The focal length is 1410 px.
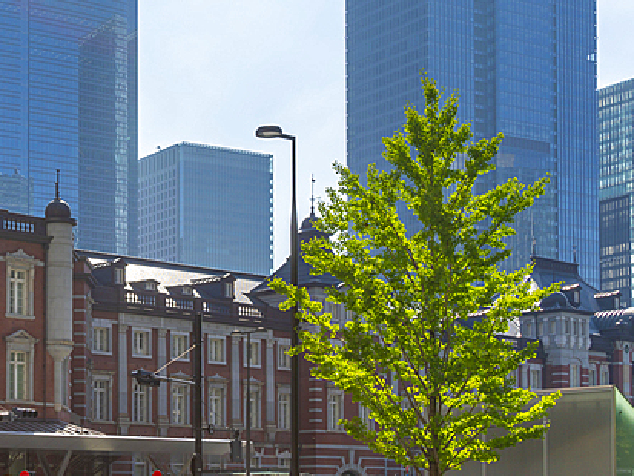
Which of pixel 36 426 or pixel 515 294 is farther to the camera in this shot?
pixel 36 426

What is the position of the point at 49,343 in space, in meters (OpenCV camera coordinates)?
(-13.47, 5.33, 70.53)

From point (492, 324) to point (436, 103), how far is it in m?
5.24

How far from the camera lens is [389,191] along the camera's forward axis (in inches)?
1251

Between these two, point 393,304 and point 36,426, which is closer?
point 393,304

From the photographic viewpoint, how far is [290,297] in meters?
31.3

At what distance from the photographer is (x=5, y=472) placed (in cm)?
6639

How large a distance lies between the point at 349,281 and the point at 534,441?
7618 mm

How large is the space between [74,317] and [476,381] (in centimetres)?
4909

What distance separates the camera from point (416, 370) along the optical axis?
31489mm

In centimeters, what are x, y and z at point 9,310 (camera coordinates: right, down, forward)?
(-1540, 367, 6994)

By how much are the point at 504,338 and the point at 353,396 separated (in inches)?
143

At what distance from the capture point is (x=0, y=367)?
226 ft

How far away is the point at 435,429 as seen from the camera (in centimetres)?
3080

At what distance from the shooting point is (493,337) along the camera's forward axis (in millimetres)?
31092

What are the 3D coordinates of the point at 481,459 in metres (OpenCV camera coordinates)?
(3.55, 4.85, 31.49)

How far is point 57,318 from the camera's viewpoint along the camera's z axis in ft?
233

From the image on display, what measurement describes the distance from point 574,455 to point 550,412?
1.25 meters

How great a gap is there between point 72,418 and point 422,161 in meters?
45.8

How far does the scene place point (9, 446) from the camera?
62257 millimetres

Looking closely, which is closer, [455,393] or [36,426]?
[455,393]
